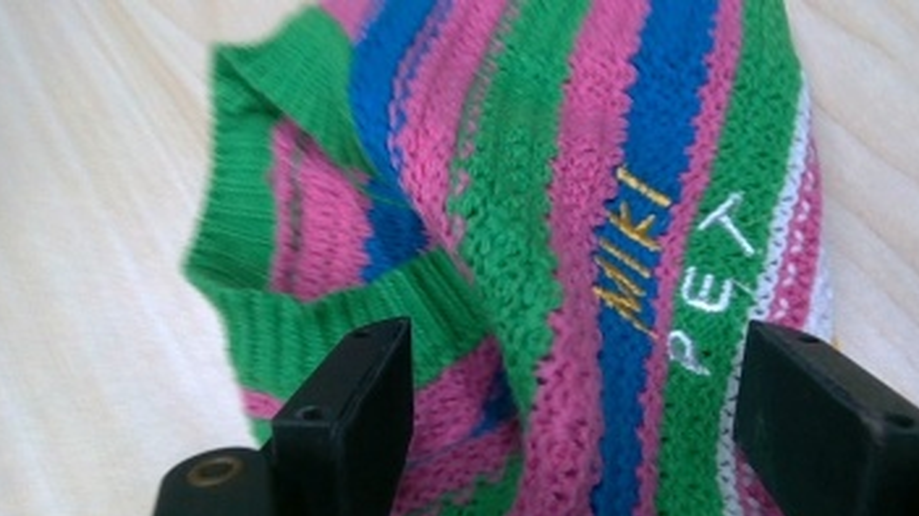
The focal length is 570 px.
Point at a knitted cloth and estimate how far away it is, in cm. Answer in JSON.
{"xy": [514, 171], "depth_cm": 9.8}
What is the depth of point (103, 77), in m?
0.163
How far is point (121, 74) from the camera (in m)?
0.163
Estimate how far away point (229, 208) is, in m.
0.127
